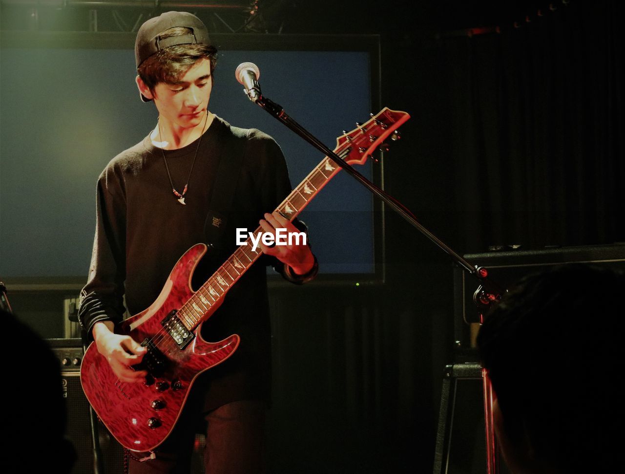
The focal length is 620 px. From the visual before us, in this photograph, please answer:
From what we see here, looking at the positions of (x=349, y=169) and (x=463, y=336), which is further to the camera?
(x=463, y=336)

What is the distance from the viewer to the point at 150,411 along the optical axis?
2.40 metres

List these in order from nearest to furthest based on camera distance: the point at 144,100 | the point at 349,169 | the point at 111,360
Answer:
the point at 349,169, the point at 111,360, the point at 144,100

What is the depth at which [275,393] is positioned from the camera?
3256 millimetres

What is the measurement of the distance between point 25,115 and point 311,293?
5.65ft

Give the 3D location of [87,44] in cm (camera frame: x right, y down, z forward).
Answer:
(-113, -97, 314)

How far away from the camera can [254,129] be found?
9.52ft

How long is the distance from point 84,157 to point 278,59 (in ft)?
3.57

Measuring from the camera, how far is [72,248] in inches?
122

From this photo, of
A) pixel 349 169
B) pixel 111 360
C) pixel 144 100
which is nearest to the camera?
pixel 349 169

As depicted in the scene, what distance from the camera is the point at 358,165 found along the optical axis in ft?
10.4

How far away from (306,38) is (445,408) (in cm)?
193

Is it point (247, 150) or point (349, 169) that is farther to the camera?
point (247, 150)

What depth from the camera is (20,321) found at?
578mm

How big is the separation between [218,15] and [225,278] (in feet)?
4.89

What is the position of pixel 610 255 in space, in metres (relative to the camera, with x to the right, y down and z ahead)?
(1.19, 0.07, 2.49)

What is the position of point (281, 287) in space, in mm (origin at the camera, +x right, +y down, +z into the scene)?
(-165, 266, 3322)

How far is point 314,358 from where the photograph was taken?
10.9ft

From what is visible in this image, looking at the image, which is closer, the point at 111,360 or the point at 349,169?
the point at 349,169

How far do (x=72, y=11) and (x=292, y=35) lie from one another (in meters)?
1.15

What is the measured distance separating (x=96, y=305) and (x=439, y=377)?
1831mm

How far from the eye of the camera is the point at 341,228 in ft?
10.5

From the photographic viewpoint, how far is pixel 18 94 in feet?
10.2
